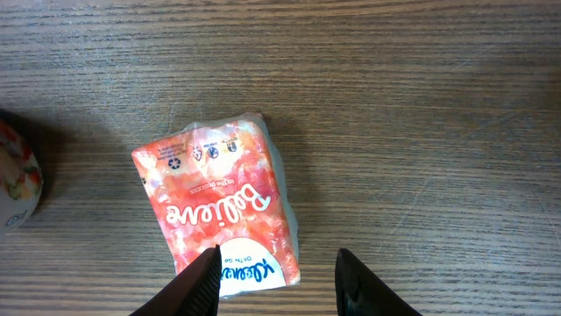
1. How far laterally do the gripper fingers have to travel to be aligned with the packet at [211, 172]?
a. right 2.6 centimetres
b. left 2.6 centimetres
b. left 2.6 centimetres
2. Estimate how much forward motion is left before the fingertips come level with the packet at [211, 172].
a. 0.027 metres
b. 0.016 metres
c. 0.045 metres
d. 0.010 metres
a. 0.027 metres
